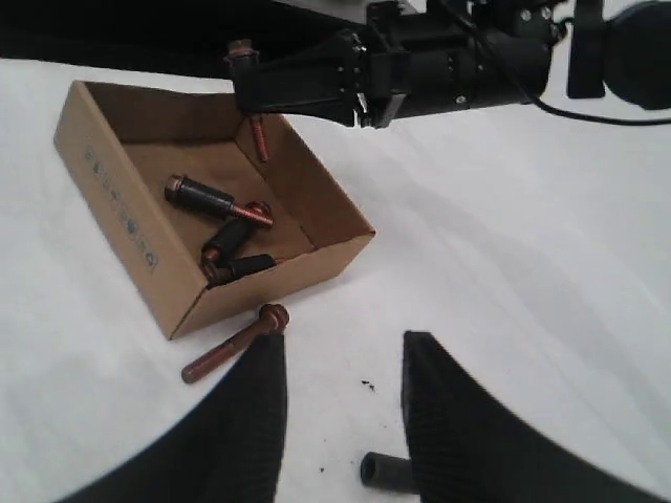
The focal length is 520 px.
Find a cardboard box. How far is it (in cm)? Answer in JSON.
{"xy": [106, 138], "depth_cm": 28.2}
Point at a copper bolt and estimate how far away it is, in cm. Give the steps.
Location: (274, 316)
Endpoints: (181, 371), (287, 310)
Size in pixels = √((287 − 181)² + (371 − 310)²) = 122 px
Physical size ≈ 7.2 cm
Distance from the camera = focal length × physical size / size in pixels = 520 × 7.2 / 122 = 30.7 cm
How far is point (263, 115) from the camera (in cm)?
40.4
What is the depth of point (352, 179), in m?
0.495
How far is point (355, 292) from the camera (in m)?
0.387
